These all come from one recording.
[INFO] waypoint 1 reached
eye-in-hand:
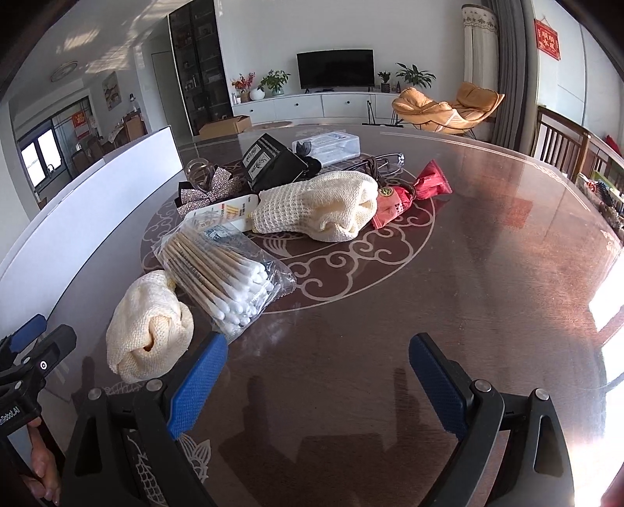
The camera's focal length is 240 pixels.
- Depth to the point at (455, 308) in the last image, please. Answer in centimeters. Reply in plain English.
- 14.3 centimetres.
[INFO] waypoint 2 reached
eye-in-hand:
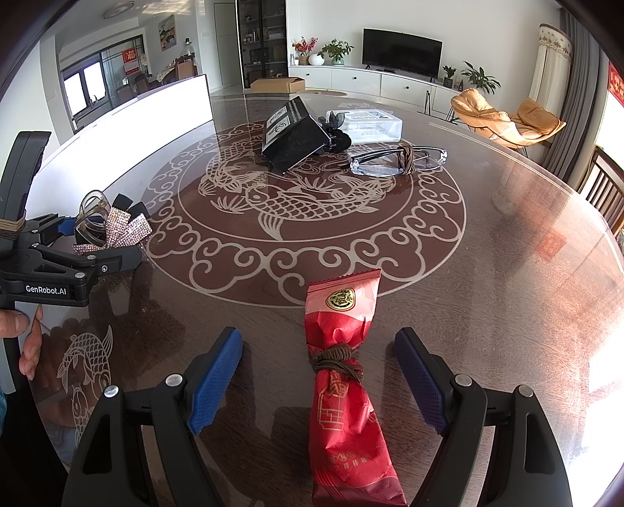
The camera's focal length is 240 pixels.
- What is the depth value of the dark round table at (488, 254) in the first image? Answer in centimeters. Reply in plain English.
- The dark round table at (488, 254) in the first image sits about 17.4 centimetres away.
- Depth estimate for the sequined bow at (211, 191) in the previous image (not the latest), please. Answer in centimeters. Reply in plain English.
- The sequined bow at (211, 191) in the previous image (not the latest) sits about 25.2 centimetres away.
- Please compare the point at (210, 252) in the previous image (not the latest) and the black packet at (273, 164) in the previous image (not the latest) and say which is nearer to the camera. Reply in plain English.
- The point at (210, 252) in the previous image (not the latest), I think.
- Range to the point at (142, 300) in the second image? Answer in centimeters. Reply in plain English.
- The point at (142, 300) in the second image sits about 13.7 centimetres away.
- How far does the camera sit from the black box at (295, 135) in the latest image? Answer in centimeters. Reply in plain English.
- Roughly 19.1 centimetres.
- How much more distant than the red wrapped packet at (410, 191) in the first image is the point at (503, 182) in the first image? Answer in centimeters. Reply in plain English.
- 6.4 centimetres behind.
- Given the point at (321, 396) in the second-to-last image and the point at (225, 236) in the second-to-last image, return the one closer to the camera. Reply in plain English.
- The closer one is the point at (321, 396) in the second-to-last image.
